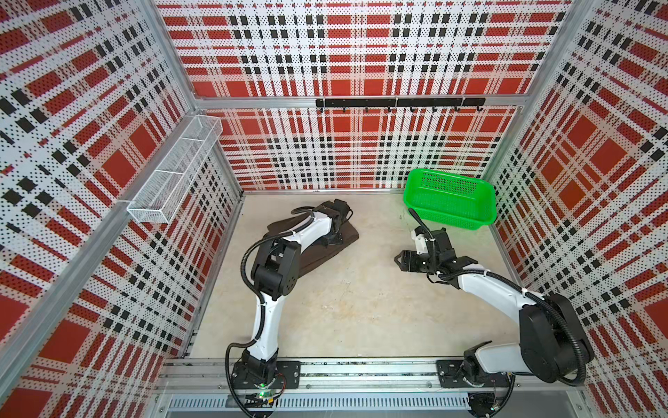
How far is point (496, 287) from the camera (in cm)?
52.9
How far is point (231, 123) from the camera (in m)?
1.011
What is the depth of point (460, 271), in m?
0.614
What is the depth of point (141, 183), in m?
0.671
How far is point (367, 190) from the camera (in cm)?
129.4
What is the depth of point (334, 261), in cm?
100.1
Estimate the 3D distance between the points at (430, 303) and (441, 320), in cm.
6.1
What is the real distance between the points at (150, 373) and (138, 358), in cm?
7.9
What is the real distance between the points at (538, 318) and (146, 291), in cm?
93.6
